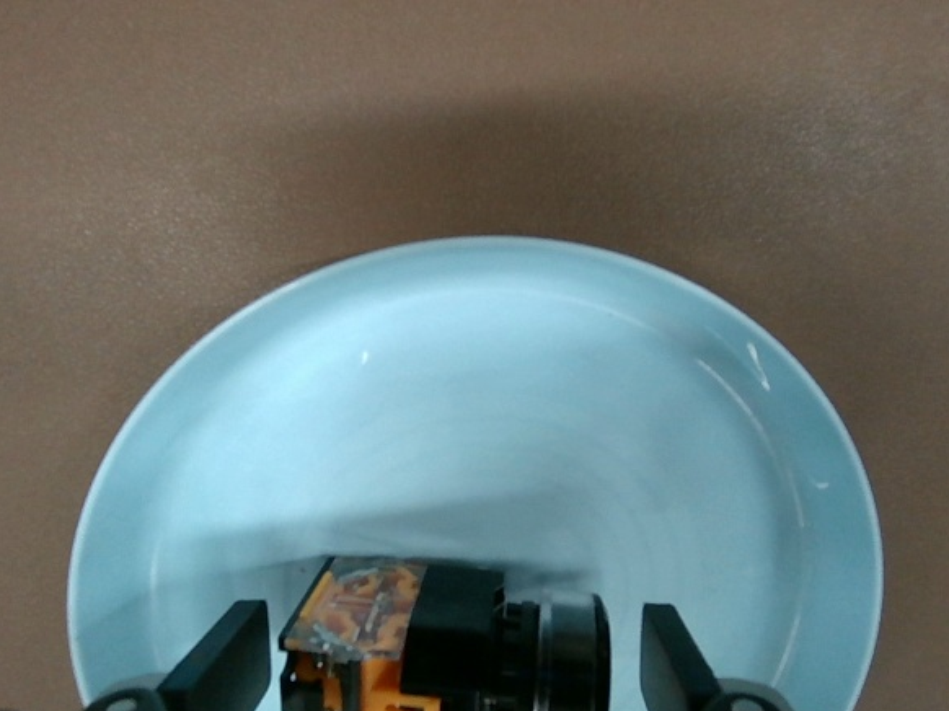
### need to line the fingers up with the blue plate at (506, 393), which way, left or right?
right

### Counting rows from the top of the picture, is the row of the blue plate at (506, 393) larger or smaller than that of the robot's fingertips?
smaller

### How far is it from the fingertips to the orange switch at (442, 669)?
3.9 centimetres

